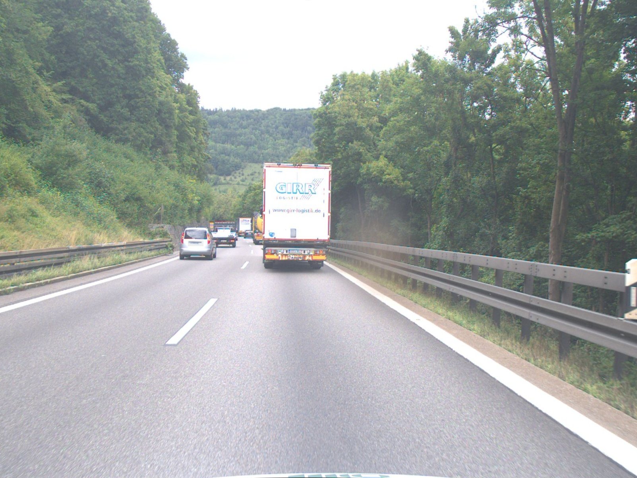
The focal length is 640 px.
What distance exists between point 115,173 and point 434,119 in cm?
2016

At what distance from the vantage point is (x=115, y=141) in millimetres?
49781

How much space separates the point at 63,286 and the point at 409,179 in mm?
31796

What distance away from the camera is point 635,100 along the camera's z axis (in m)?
19.4

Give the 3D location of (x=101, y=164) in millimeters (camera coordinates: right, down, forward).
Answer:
(-13483, -4435, 39674)

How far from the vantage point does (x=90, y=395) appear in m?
5.79

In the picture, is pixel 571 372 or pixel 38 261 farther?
pixel 38 261

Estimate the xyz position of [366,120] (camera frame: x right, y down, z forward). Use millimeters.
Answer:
(3562, -8383, 47854)

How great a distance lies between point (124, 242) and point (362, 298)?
16.7 metres

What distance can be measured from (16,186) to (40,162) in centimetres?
479

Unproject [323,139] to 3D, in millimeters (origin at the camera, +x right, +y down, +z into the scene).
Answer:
(461, -8668, 58504)

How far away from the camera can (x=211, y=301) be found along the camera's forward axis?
44.9ft

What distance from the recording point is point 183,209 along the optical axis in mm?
51048

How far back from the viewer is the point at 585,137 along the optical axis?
19.4 m

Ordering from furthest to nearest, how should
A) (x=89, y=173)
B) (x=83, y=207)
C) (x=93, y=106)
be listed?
(x=93, y=106), (x=89, y=173), (x=83, y=207)

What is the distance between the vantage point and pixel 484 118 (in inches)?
975

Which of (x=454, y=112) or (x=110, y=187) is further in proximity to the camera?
(x=110, y=187)

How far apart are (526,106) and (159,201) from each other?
2423 centimetres

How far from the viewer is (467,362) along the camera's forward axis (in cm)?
760

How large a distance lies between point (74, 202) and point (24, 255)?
54.0ft

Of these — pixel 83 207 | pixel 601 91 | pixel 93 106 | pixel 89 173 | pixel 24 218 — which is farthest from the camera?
pixel 93 106

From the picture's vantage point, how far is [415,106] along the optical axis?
119 ft

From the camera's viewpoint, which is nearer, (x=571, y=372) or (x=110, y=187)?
(x=571, y=372)
